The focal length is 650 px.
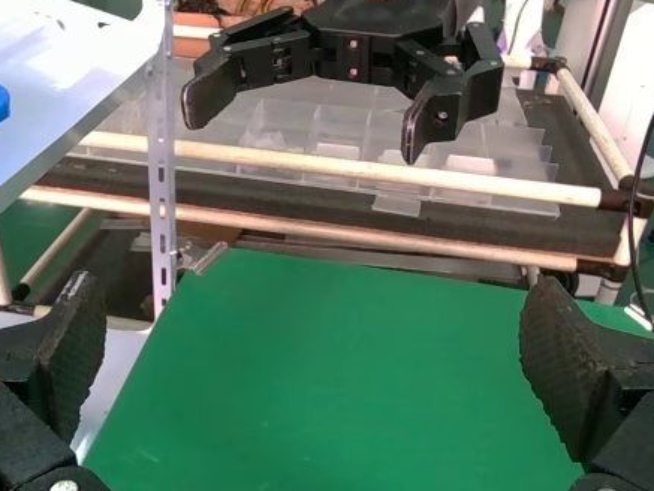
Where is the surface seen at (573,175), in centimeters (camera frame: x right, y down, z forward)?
(40.1, -11.3, 109.4)

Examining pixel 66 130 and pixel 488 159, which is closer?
pixel 66 130

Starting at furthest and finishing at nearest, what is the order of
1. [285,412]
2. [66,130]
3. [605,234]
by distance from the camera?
[605,234], [285,412], [66,130]

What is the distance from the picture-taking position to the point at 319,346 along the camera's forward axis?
0.741 m

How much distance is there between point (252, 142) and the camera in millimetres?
1165

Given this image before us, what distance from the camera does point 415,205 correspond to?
3.434ft

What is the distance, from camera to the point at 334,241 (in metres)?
1.066

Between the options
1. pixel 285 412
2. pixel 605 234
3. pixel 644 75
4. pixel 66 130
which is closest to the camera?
pixel 66 130

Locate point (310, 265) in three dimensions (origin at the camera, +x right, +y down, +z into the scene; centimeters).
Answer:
(-2.3, 2.7, 87.0)

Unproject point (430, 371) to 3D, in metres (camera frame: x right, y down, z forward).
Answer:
(0.113, 0.141, 0.728)

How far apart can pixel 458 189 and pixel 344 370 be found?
38.8 cm

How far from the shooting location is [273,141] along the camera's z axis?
3.867 ft

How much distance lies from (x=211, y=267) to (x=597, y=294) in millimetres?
608

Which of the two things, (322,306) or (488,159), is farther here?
(488,159)

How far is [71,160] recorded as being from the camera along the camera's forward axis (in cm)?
106.3

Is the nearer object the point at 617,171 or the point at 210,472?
the point at 210,472

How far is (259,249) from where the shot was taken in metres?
1.066

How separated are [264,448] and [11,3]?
583 millimetres

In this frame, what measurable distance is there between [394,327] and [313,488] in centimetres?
25.5

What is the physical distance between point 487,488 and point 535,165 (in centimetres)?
65.2

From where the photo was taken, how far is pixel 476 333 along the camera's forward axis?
0.793 meters

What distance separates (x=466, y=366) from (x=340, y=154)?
51.2 cm

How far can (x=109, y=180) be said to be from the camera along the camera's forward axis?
1036 mm
